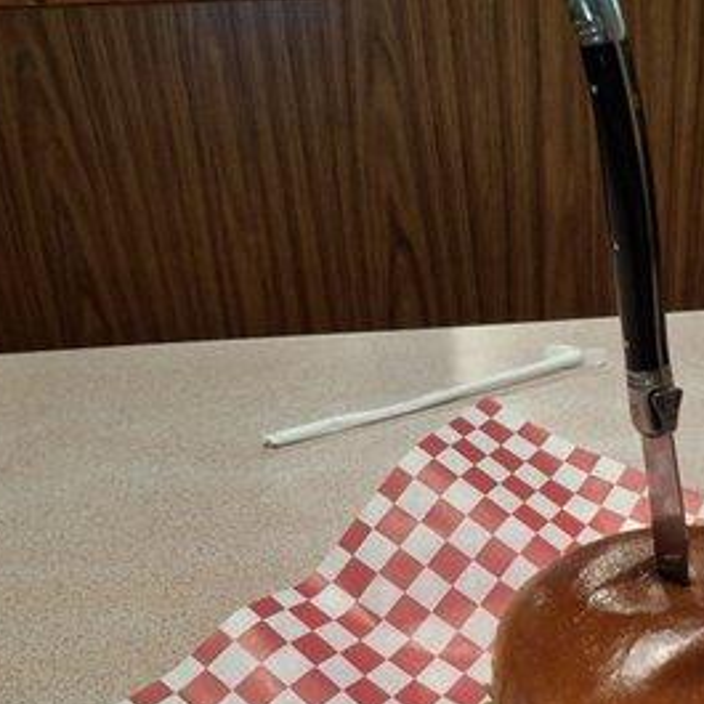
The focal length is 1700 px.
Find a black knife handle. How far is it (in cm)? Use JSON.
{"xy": [625, 181], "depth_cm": 44.4}
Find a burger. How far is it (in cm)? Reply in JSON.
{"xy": [692, 697], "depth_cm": 51.1}
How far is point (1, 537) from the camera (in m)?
0.664
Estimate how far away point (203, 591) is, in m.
0.633
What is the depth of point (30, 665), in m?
0.592
